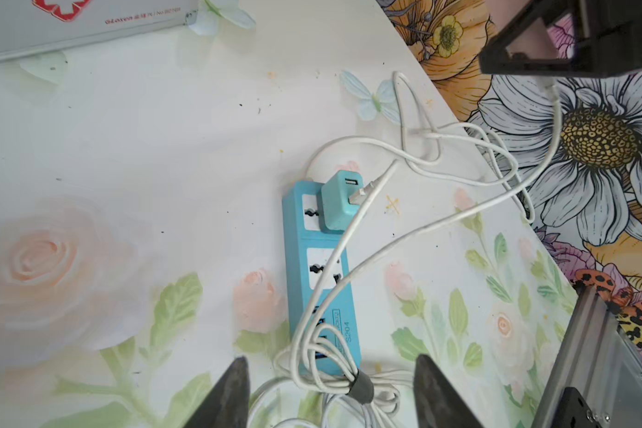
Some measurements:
1. left or right of the gripper, the blue power strip?
Left.
2. gripper pushed 11 inches where it points... still short of the blue power strip?
No.
